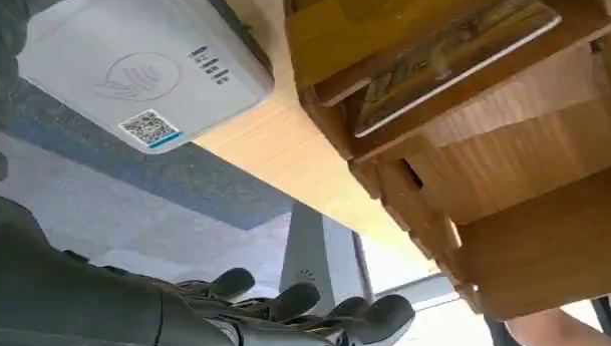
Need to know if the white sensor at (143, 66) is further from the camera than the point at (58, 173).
no
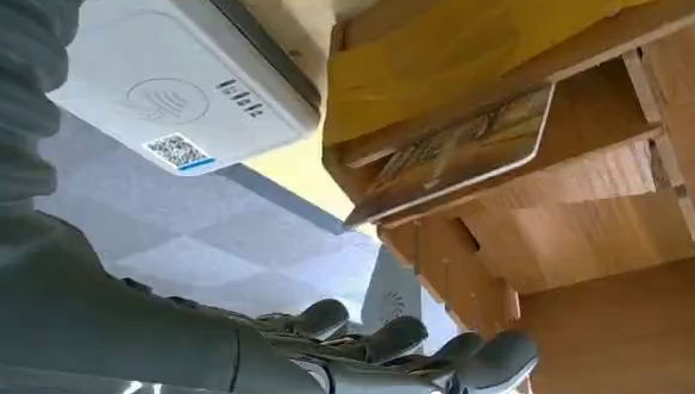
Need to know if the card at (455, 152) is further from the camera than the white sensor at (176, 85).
no
